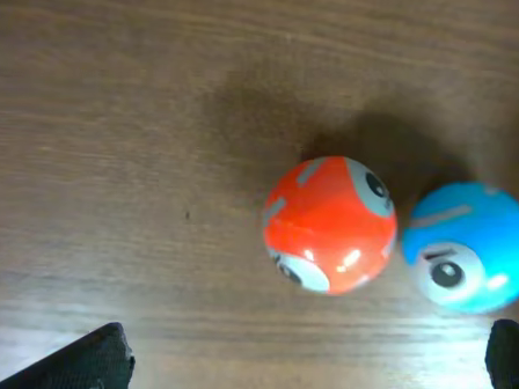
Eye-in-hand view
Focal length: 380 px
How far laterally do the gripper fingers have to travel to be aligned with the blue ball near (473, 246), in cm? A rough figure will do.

Right by 6 centimetres

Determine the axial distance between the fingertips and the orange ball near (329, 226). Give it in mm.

Around 56 millimetres

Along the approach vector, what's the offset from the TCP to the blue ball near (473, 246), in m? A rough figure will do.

Around 0.06 metres

